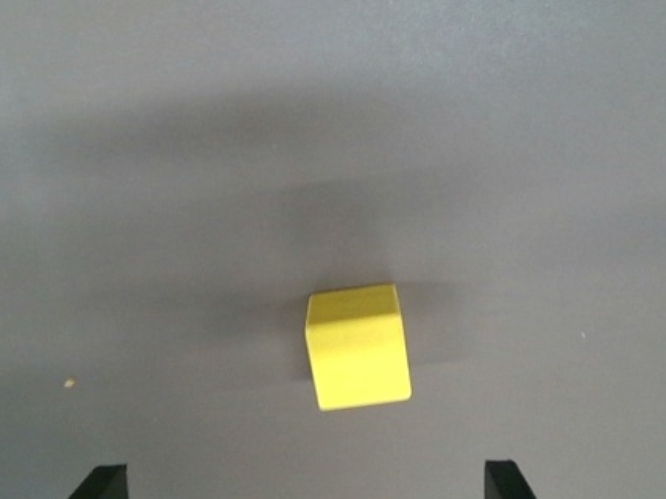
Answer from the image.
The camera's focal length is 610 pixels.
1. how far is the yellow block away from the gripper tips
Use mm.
148 millimeters
